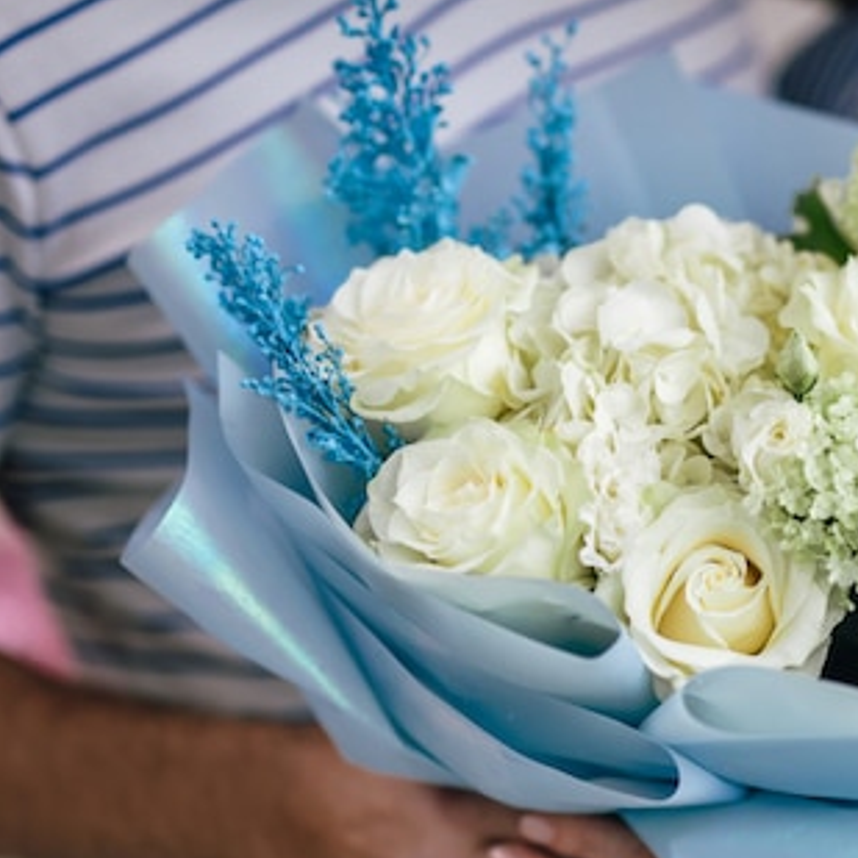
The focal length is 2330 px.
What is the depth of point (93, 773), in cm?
100.3
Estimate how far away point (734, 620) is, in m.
0.730
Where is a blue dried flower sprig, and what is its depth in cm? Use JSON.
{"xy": [290, 348], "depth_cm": 75.6}
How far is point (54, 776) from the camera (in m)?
1.009
